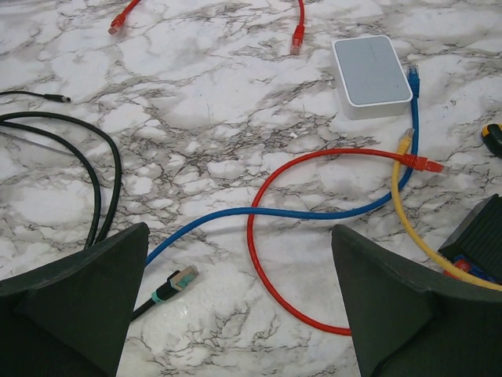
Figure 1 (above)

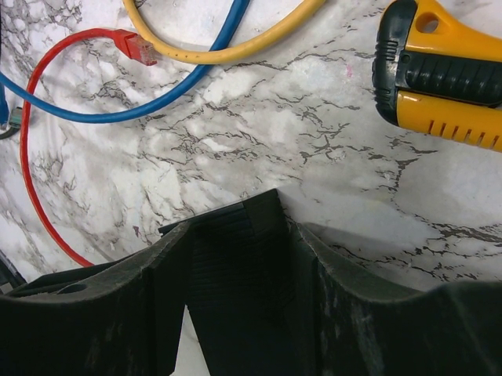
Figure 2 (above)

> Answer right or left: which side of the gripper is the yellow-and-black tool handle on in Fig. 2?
right
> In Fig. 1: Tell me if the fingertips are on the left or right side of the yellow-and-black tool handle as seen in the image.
left
